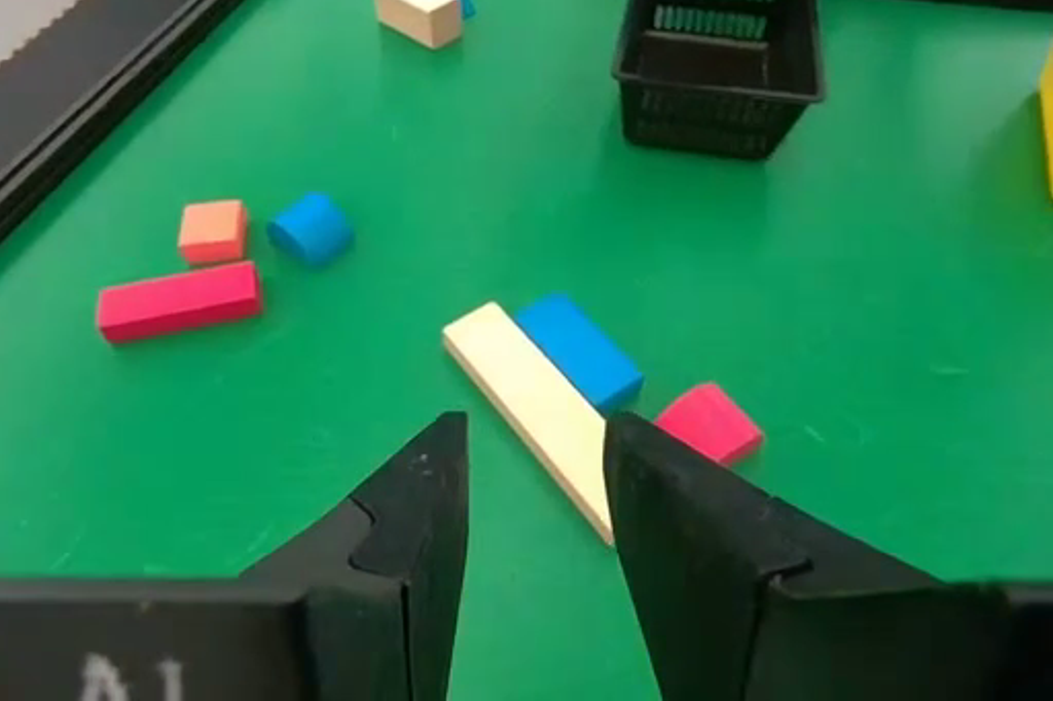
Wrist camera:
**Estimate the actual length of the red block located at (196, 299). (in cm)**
~7.7 centimetres.

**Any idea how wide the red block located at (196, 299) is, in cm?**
~2.7 centimetres.

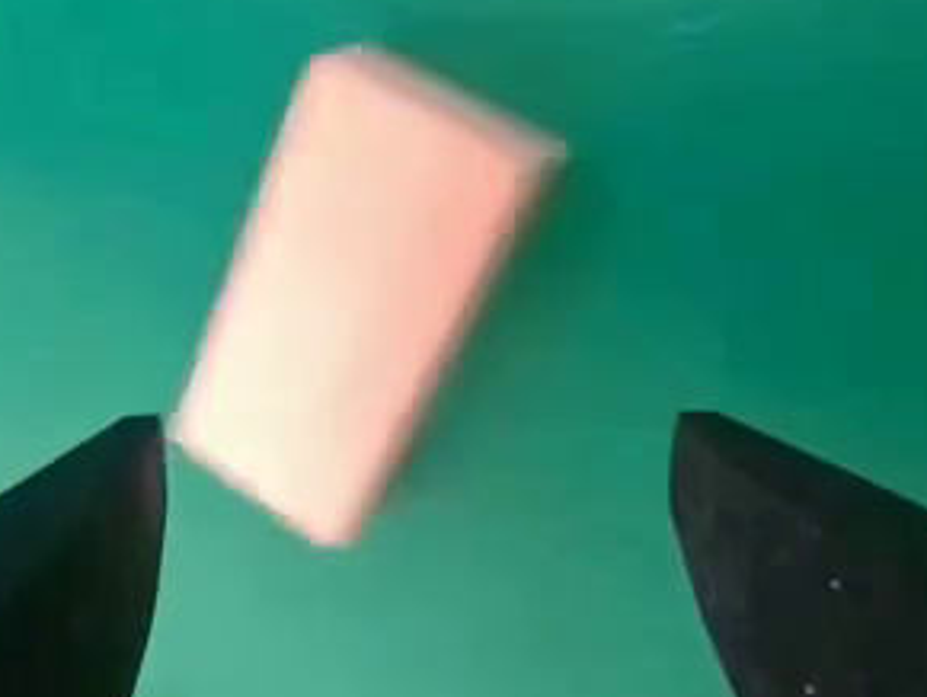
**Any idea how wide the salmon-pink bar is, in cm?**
~3.4 centimetres.

